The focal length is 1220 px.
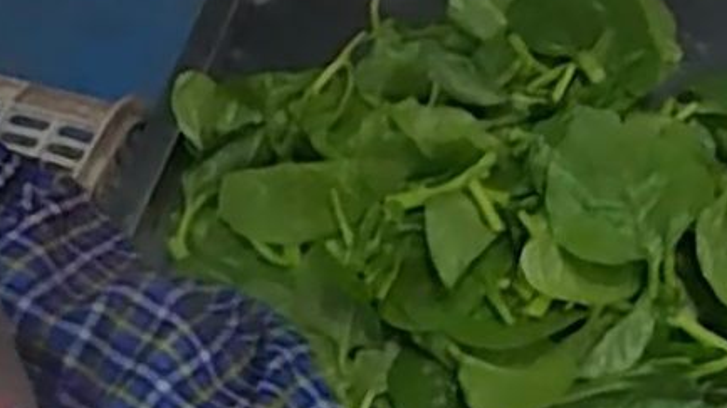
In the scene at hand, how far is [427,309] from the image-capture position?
53.5 centimetres

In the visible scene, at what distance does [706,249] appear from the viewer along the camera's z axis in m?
0.513

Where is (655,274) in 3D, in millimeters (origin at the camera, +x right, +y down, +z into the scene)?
(126, 30, 521)

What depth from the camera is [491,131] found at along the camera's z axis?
58.1cm

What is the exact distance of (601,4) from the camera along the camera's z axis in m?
0.664

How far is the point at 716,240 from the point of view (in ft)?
1.718

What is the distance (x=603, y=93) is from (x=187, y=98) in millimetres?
214

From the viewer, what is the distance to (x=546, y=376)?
49.8cm

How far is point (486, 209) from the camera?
1.784 ft

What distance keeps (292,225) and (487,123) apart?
10.6 centimetres

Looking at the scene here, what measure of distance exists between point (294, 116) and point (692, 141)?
19.3 cm

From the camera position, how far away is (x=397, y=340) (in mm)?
544

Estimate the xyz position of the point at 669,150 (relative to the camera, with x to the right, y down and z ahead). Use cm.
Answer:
(14.1, -2.5, 55.6)

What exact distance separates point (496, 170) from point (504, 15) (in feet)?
0.355

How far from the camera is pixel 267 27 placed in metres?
0.719

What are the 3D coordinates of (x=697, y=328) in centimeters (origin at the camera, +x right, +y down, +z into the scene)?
(14.3, 5.3, 51.6)
